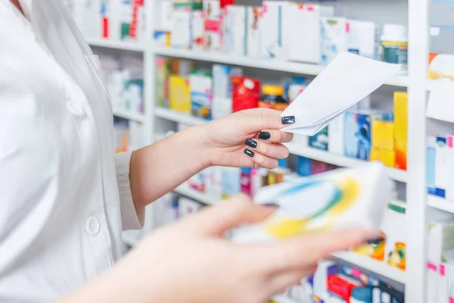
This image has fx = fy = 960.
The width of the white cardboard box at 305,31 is 0.2 feet.
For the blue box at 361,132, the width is 0.2 feet.
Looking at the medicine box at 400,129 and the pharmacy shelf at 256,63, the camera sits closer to the medicine box.
